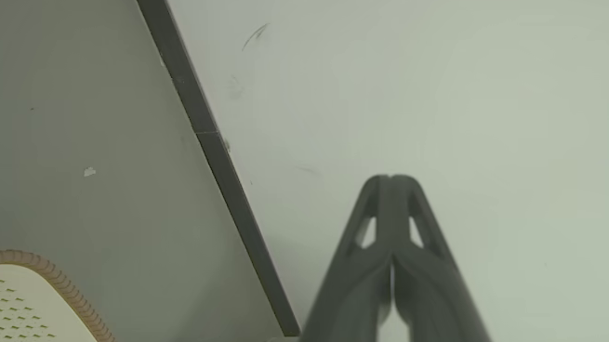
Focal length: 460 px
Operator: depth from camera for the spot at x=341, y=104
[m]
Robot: around 0.736 meters
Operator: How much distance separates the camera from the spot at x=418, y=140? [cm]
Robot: around 73.4 centimeters
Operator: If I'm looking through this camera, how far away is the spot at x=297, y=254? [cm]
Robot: around 96.6 centimeters
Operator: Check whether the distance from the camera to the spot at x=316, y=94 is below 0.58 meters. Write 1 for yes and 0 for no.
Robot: 0
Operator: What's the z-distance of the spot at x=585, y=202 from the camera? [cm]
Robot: around 70.5 centimeters
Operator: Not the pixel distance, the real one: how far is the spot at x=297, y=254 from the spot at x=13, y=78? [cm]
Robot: around 58.4 centimeters
